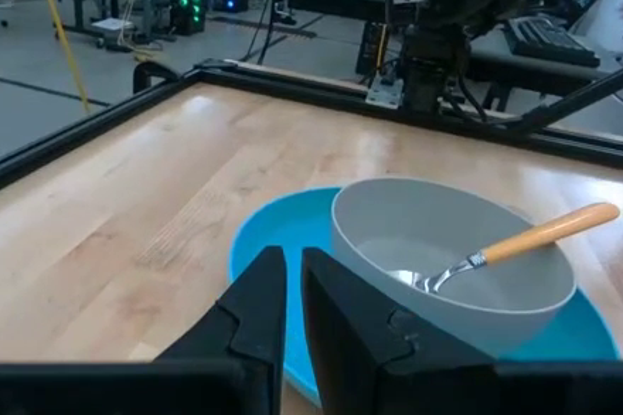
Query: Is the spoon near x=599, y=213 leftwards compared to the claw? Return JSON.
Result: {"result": false}
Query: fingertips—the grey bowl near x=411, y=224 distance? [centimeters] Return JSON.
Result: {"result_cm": 29.2}
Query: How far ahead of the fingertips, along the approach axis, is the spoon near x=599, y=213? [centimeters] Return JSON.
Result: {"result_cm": 18.8}
